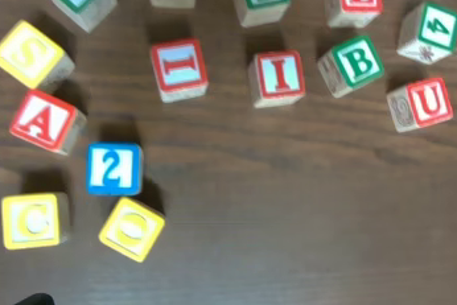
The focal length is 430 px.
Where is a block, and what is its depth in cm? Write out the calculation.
Location: (44, 123)
Opposite edges: (37, 146), (61, 99)
Size in pixels = √((61 - 37)² + (146 - 99)²) = 53 px
Physical size ≈ 3.1 cm
Distance = focal length · physical size / size in pixels = 430 · 3.1 / 53 = 25.2 cm
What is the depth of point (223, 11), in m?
0.305
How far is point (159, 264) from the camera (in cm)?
28.9
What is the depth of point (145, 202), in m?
0.289
